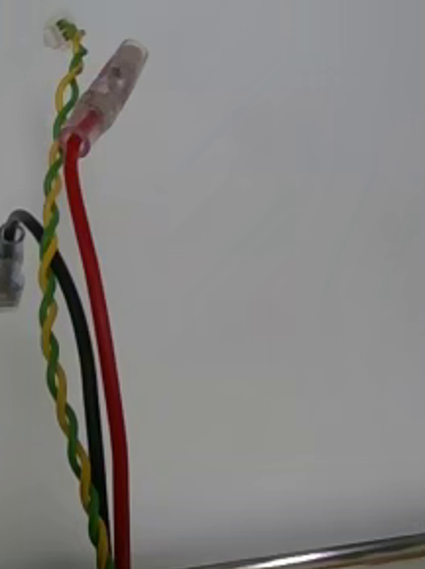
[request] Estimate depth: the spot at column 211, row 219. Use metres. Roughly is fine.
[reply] 0.19 m
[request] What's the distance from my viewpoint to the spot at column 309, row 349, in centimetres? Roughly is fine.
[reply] 21 cm
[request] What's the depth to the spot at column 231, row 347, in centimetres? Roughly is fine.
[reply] 20 cm
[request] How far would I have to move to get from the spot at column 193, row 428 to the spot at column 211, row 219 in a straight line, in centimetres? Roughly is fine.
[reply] 6 cm
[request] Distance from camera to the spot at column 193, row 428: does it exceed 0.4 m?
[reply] nope
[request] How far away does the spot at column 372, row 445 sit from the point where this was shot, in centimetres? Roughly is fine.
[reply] 21 cm
